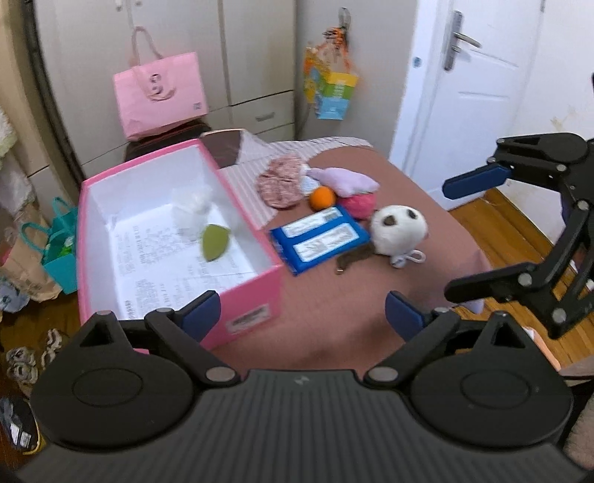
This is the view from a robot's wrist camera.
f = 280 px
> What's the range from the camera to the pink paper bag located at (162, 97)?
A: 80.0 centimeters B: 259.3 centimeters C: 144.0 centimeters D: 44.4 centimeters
A
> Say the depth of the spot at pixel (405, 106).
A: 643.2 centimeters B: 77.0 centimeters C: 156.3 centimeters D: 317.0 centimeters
B
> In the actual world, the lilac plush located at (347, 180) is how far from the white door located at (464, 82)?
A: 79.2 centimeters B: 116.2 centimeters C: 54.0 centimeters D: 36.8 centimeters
A
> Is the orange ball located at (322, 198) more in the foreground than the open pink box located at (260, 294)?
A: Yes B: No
B
